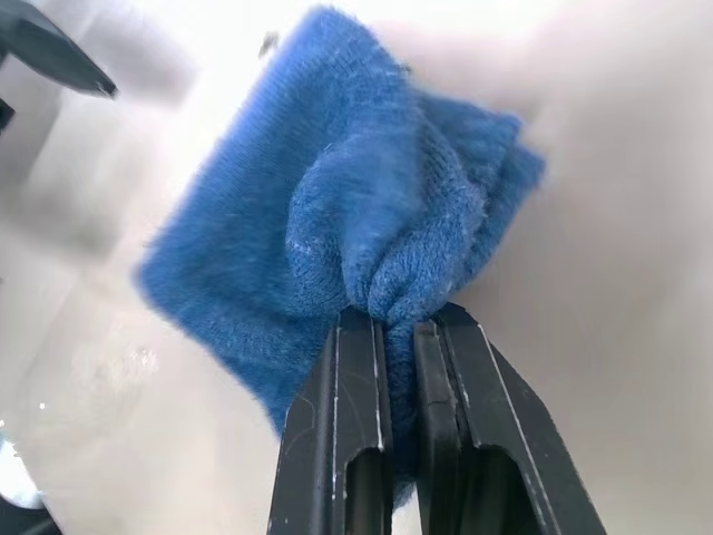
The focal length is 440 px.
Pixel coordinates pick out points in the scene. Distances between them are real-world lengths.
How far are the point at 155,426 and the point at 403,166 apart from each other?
0.466 ft

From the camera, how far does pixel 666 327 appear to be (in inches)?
3.90

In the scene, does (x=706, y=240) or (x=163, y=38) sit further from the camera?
(x=163, y=38)

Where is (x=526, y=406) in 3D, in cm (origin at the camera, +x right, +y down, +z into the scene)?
(2.5, 2.0, 6.3)

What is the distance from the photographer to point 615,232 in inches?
4.13

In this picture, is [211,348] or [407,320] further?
[211,348]

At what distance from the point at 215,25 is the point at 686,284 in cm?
18.4

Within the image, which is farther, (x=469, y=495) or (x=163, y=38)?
(x=163, y=38)

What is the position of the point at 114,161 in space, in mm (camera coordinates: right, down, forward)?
(-105, -47, 192)

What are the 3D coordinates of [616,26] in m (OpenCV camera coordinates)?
(0.070, -0.064, 0.115)

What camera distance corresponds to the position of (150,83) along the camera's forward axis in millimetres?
189

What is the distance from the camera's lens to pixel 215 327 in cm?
10.2

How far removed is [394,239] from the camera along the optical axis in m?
0.08

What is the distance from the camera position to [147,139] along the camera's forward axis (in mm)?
184

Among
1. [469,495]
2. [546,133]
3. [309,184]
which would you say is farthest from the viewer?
[546,133]

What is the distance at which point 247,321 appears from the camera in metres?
0.10

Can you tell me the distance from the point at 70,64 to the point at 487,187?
5.58 inches

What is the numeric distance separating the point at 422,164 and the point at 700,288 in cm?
7.1

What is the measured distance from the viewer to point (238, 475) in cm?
14.3

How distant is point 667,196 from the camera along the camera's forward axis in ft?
0.34

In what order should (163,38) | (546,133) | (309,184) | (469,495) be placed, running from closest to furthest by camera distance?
(469,495), (309,184), (546,133), (163,38)
